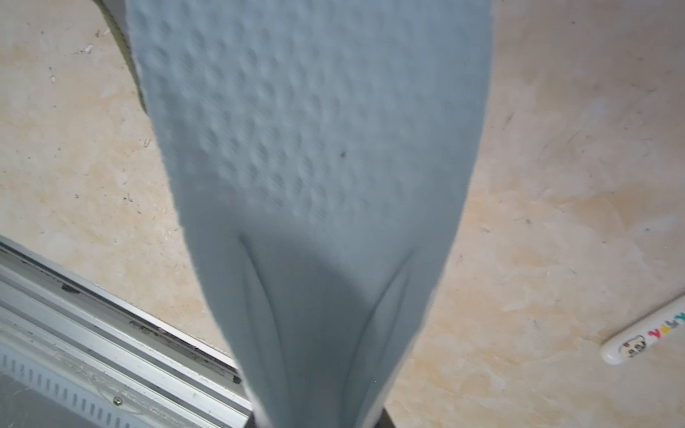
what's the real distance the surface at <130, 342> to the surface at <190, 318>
~7.4 cm
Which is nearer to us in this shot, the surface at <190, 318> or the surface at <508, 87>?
the surface at <508, 87>
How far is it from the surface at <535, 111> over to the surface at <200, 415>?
~38.0 cm
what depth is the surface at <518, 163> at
~23.2 cm
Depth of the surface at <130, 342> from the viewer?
~31.8 cm
